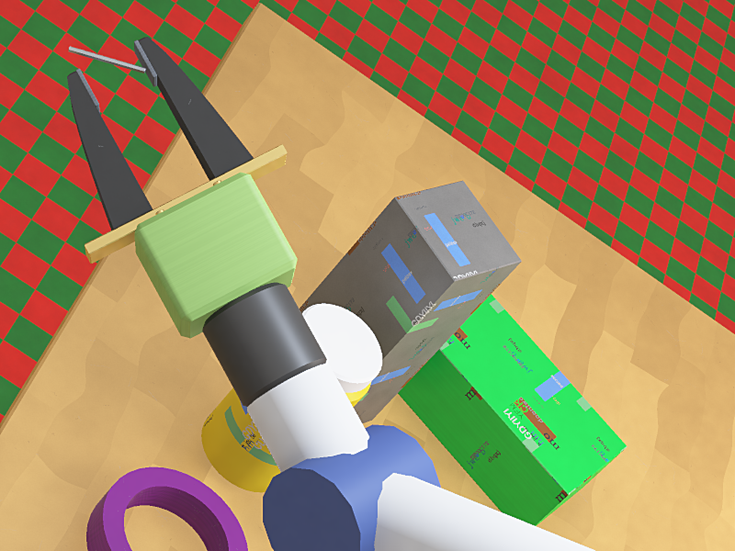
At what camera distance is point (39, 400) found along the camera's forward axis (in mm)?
1441

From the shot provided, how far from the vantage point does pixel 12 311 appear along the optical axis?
7.873 ft

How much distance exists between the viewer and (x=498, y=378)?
5.294ft

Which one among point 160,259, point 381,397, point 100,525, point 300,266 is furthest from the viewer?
point 300,266

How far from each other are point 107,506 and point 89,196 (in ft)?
4.037

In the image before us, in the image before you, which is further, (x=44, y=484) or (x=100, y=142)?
(x=44, y=484)

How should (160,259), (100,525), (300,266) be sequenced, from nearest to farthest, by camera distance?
1. (160,259)
2. (100,525)
3. (300,266)

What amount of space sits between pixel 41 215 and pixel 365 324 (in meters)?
1.137

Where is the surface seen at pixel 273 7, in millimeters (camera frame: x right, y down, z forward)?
(-130, -371, 3014)

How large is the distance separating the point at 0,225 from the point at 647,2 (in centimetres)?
147.3

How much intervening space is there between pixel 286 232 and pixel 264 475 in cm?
26.9

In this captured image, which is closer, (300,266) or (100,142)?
(100,142)

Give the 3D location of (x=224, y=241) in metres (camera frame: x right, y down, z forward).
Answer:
(-0.074, -0.018, 1.133)

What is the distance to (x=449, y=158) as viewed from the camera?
185.8cm

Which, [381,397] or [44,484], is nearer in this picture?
[44,484]

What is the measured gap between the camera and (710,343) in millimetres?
1897

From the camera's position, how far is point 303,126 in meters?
1.777

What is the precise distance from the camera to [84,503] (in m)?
1.407

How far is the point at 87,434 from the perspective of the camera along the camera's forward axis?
1.445 m

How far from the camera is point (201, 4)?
2931mm

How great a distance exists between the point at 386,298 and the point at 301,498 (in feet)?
1.249

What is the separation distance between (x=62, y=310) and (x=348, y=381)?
3.560 feet

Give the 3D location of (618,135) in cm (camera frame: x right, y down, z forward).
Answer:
(37.9, -21.2, 328.9)
